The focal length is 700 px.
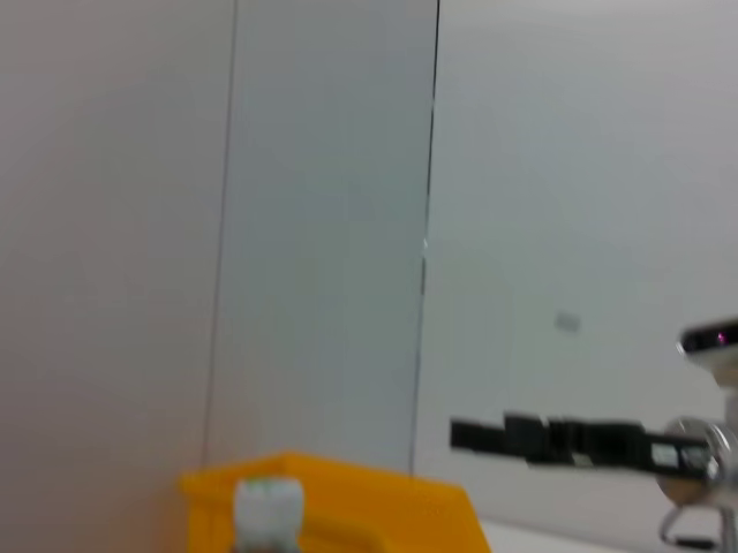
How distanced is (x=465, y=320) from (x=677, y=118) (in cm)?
35.4

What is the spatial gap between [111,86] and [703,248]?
657 mm

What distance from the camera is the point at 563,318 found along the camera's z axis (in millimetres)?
881

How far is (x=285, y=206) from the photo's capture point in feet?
2.305

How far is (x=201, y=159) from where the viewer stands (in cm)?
60.2

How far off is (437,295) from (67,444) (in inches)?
22.15

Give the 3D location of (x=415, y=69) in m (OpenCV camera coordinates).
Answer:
(0.072, -0.280, 0.937)

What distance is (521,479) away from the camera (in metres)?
0.895

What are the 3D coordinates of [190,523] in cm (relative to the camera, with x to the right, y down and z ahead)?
(-13.2, 19.0, 55.0)

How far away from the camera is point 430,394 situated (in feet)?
3.132

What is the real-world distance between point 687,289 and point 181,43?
2.010 ft

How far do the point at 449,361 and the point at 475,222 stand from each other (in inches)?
7.46

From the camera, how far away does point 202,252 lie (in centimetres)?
60.5

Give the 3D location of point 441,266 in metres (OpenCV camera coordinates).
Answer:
(0.108, -0.018, 0.958)

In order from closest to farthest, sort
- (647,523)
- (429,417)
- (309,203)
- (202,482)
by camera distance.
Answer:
(202,482), (309,203), (647,523), (429,417)

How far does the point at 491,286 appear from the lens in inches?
36.42

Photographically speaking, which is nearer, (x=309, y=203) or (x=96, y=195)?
(x=96, y=195)

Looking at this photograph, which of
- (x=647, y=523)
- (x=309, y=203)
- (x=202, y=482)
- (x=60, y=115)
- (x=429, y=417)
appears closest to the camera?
(x=60, y=115)

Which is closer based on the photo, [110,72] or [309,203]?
[110,72]

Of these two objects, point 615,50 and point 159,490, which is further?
point 615,50

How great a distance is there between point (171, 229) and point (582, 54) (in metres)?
0.589

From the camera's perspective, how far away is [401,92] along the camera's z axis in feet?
2.975

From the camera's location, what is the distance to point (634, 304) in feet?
2.775
